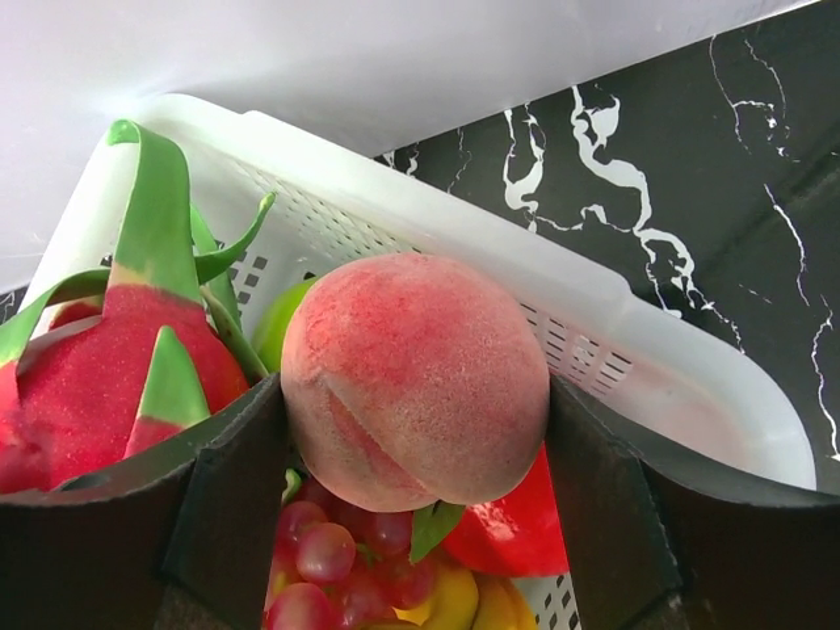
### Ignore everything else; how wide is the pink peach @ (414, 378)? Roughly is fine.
6 cm

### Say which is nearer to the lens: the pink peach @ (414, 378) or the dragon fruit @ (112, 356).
the pink peach

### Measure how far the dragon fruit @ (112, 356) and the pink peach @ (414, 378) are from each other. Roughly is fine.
9 cm

